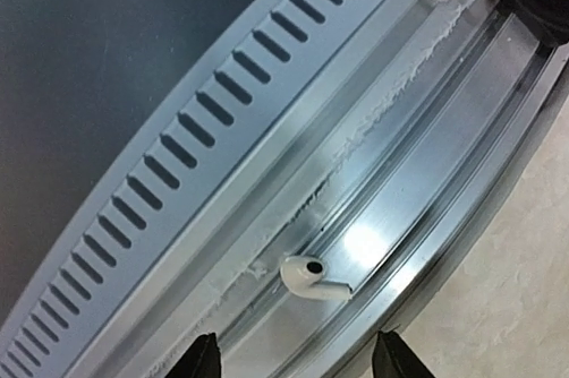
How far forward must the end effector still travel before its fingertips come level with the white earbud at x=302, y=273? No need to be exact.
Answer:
around 5 cm
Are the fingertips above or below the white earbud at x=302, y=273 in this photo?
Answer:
below
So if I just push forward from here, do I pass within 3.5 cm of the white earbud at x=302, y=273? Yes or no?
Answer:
yes
